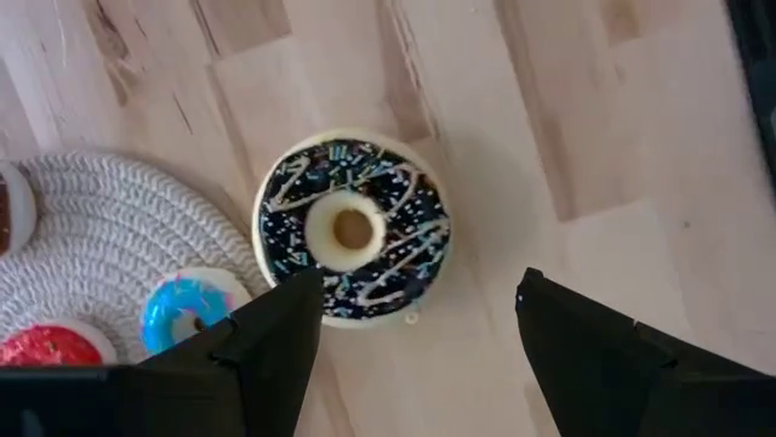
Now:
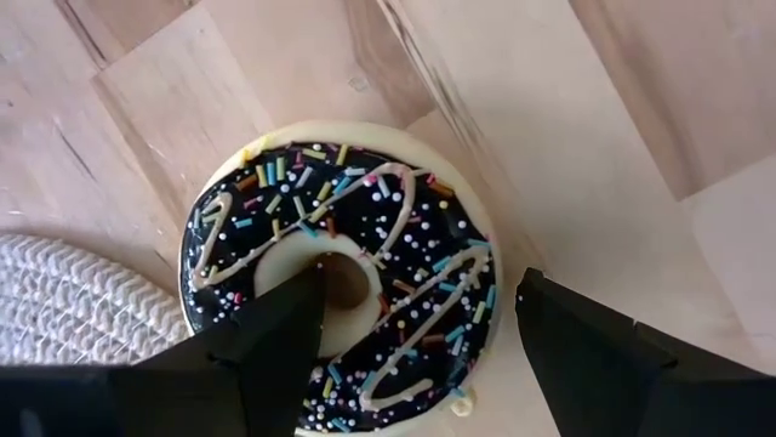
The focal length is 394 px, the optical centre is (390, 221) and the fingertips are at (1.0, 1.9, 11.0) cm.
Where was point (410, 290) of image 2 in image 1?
[402, 237]
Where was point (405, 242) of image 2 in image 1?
[405, 209]
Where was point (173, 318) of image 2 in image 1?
[230, 235]
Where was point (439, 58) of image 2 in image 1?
[437, 106]
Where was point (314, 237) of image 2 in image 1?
[352, 195]
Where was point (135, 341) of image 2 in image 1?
[200, 245]
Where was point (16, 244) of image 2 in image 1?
[130, 164]
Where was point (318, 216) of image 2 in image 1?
[359, 184]
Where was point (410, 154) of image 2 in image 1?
[416, 161]
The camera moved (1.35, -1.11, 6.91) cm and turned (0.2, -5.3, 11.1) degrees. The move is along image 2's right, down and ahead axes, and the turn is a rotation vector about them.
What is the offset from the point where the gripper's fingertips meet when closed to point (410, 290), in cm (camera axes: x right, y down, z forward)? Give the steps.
In image 1: (402, 237)
Lens distortion: small
Corrected for the turn = (402, 237) rotated by (-0.2, 5.3, -11.1) degrees = (441, 232)
Parallax in y = 232 - 290 = -58 px
Pixels from centre = 232 - 221 = 11 px
Depth = (focal length * move down - pixels from centre * move ahead) / parallax = (394 * (-1.11) - 11 * 6.91) / (-58) = (-437.34 - 76.01) / (-58) = -513.35 / (-58) = 8.9 cm
Right of the camera = (x - centre x) * depth / focal length = (410 - 390) * 8.9 / 394 = 0.5 cm
Down from the camera = (y - centre y) * depth / focal length = (290 - 221) * 8.9 / 394 = 1.6 cm
From the fingertips = (right, down, depth) - fingertips = (0.5, 1.6, 8.9) - (1.0, 1.9, 11.0) = (-0.5, -0.3, -2.1) cm
Between the fingers? maybe
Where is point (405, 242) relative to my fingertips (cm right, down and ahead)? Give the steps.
In image 1: (405, 209)
Lens distortion: small
Corrected for the turn = (405, 209) rotated by (-0.2, 5.3, -11.1) degrees = (439, 204)
Parallax in y = 204 - 242 = -38 px
Pixels from centre = 204 - 221 = -17 px
Depth = (focal length * move down - pixels from centre * move ahead) / parallax = (394 * (-1.11) - (-17) * 6.91) / (-38) = (-437.34 - (-117.47)) / (-38) = -319.87 / (-38) = 8.4 cm
Right of the camera = (x - centre x) * depth / focal length = (405 - 390) * 8.4 / 394 = 0.3 cm
Down from the camera = (y - centre y) * depth / focal length = (242 - 221) * 8.4 / 394 = 0.4 cm
From the fingertips = (right, down, depth) - fingertips = (0.3, 0.4, 8.4) - (1.0, 1.9, 11.0) = (-0.7, -1.5, -2.6) cm
Between the fingers? no
